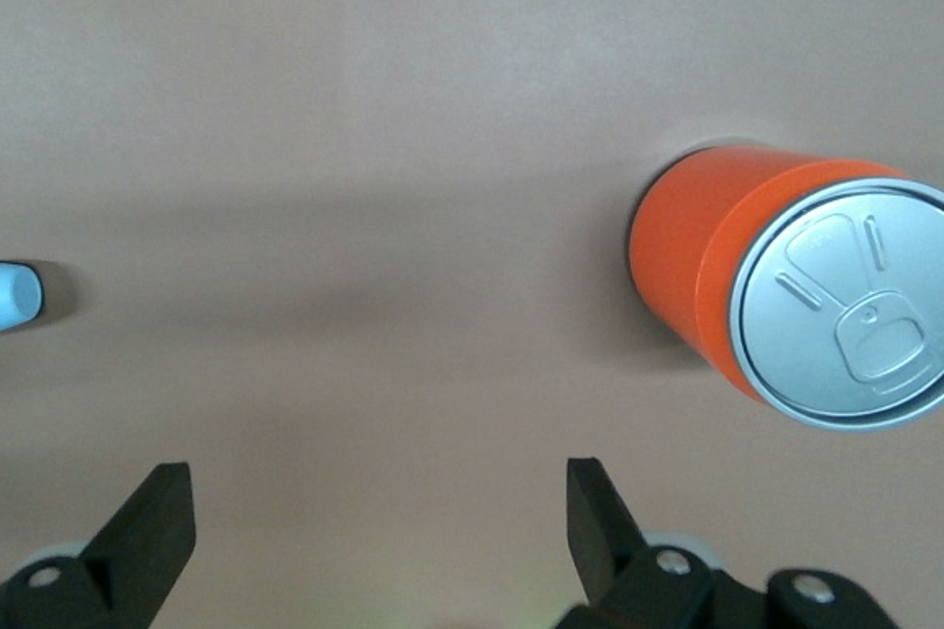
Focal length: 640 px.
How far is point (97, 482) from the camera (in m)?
0.680
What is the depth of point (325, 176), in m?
0.601
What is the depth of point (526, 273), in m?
0.610
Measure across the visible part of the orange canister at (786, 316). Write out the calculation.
Physical span: about 18.1 cm
Edge pixels: (786, 151), (786, 413)
Span in the image = 413 - 151 = 262 px
